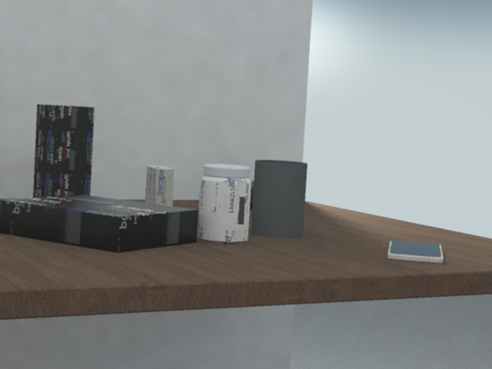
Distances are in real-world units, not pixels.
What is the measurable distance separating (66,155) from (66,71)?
281mm

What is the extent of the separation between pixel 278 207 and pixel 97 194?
0.551m

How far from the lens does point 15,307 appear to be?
3.411 feet

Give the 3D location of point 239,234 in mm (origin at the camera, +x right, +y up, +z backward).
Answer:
(-9, -67, -1443)

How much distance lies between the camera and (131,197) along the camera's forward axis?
2029mm

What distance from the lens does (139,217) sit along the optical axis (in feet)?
4.399

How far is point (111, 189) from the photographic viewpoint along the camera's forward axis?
2007 millimetres

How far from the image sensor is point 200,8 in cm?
206.2

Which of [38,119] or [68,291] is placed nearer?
[68,291]

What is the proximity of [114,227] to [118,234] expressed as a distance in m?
0.012

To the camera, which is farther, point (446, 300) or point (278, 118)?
point (446, 300)

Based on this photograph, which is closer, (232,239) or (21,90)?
(232,239)

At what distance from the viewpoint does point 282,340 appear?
223.2 centimetres

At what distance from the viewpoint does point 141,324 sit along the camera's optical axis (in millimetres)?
2066

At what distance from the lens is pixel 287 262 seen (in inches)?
51.92

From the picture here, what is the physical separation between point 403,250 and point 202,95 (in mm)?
759

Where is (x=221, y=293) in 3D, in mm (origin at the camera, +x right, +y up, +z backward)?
(-26, -118, -1154)
